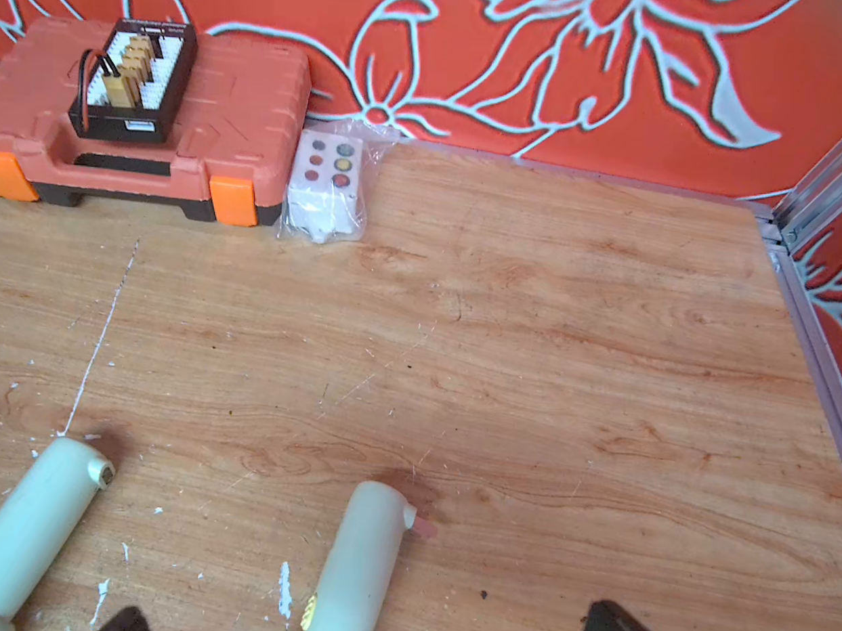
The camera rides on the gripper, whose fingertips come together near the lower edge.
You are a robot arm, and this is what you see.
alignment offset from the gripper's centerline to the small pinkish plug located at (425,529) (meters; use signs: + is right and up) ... 0.033, -0.117
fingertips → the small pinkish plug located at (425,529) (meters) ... 0.188
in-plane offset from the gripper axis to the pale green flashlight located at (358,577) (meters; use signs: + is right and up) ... -0.007, -0.114
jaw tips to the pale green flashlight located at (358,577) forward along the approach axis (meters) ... 0.109
